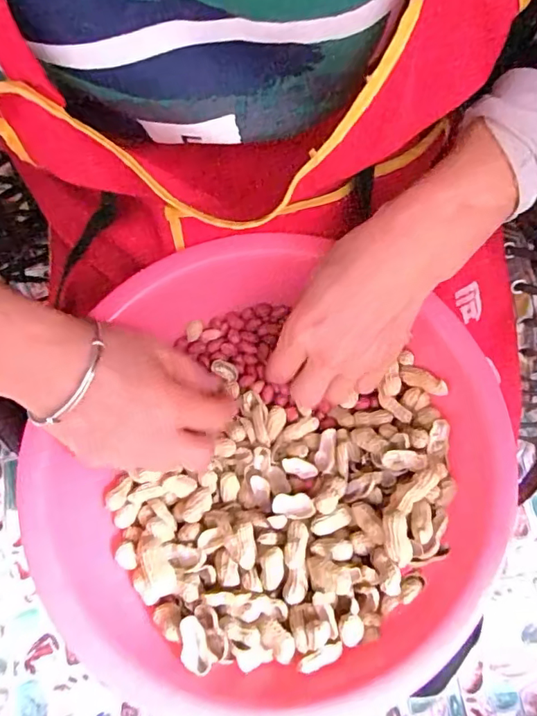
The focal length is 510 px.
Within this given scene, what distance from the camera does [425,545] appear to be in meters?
0.286

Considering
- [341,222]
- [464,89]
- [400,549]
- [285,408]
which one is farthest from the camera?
[285,408]

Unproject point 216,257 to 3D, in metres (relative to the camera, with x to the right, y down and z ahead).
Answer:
(-0.033, -0.066, 0.332)

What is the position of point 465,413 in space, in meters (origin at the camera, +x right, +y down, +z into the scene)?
(0.120, 0.033, 0.298)

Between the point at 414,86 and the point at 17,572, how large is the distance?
0.816 metres

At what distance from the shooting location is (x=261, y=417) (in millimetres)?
351

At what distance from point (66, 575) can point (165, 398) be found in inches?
4.15

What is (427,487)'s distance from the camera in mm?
296

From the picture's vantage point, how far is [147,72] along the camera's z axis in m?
0.191

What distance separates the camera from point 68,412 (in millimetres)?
267

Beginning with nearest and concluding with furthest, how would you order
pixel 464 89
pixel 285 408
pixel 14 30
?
pixel 14 30 → pixel 464 89 → pixel 285 408

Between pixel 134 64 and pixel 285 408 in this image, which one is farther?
pixel 285 408

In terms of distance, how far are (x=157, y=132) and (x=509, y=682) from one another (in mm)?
820

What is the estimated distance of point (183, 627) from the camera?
0.905 feet

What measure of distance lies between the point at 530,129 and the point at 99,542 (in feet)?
1.059

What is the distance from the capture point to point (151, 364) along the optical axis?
282mm

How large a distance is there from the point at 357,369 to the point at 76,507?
7.08 inches

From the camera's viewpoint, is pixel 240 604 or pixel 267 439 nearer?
pixel 240 604

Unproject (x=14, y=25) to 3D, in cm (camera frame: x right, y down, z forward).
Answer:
(-8.2, -10.9, 16.8)

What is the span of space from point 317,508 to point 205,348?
0.133 m

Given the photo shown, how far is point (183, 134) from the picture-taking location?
215 millimetres

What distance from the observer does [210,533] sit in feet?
1.026
